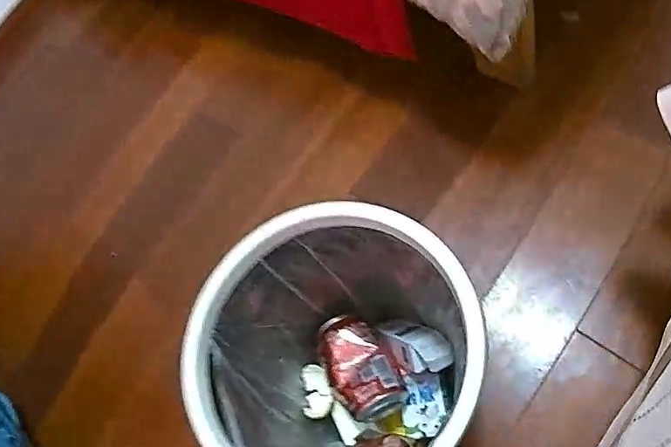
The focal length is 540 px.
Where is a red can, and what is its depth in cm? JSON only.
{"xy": [357, 359], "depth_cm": 55.7}
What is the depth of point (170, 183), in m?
0.86
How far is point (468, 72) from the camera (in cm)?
77.0
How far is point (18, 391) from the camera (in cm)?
82.4
